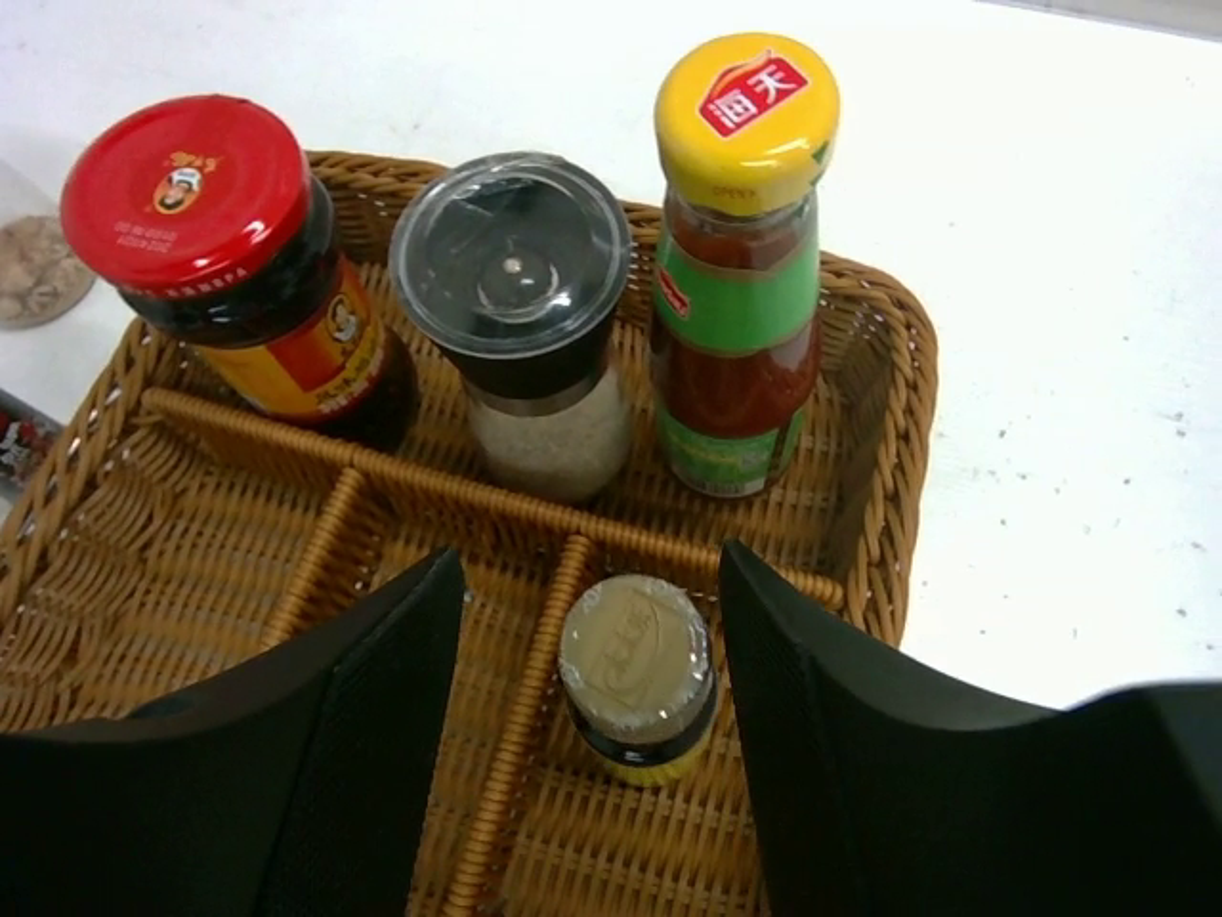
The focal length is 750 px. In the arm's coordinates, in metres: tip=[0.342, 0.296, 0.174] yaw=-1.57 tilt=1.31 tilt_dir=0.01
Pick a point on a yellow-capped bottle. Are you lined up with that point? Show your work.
Yellow-capped bottle: at (741, 249)
Spot straight below the gripper: (619, 682)
Offset right in the picture ~ 0.032 m
Offset up in the picture ~ 0.057 m
Picture right, in the arm's axes = (cos(yaw), sin(yaw)) = (cos(-1.57), sin(-1.57)) = (0.001, -1.000)
Picture up, in the arm's axes = (-sin(yaw), cos(yaw)) = (1.000, 0.001)
Move = offset right * picture right + offset up * picture up = 0.032 * (0.001, -1.000) + 0.057 * (1.000, 0.001) = (0.057, -0.032) m
New position = tip + move = (0.342, 0.296) + (0.057, -0.032) = (0.399, 0.264) m
Distance to move = sqrt(0.057**2 + (-0.032)**2) = 0.065 m
Lined up (within 0.02 m)? 0.065 >= 0.02, so no
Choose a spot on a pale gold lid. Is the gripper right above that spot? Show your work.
Pale gold lid: at (636, 669)
Spot straight below the gripper: (619, 682)
Offset right in the picture ~ 0.009 m
Offset up in the picture ~ -0.023 m
Picture right, in the arm's axes = (cos(yaw), sin(yaw)) = (cos(-1.57), sin(-1.57)) = (0.001, -1.000)
Picture up, in the arm's axes = (-sin(yaw), cos(yaw)) = (1.000, 0.001)
Move = offset right * picture right + offset up * picture up = 0.009 * (0.001, -1.000) + (-0.023) * (1.000, 0.001) = (-0.023, -0.009) m
New position = tip + move = (0.342, 0.296) + (-0.023, -0.009) = (0.319, 0.287) m
Distance to move = sqrt((-0.023)**2 + (-0.009)**2) = 0.025 m
Lined up (within 0.02 m)? 0.025 >= 0.02, so no
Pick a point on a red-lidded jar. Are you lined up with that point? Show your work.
Red-lidded jar: at (210, 230)
Spot straight below the gripper: (619, 682)
Offset right in the picture ~ -0.101 m
Offset up in the picture ~ 0.094 m
Picture right, in the arm's axes = (cos(yaw), sin(yaw)) = (cos(-1.57), sin(-1.57)) = (0.001, -1.000)
Picture up, in the arm's axes = (-sin(yaw), cos(yaw)) = (1.000, 0.001)
Move = offset right * picture right + offset up * picture up = -0.101 * (0.001, -1.000) + 0.094 * (1.000, 0.001) = (0.094, 0.101) m
New position = tip + move = (0.342, 0.296) + (0.094, 0.101) = (0.436, 0.397) m
Distance to move = sqrt(0.094**2 + 0.101**2) = 0.138 m
Lined up (within 0.02 m)? 0.138 >= 0.02, so no
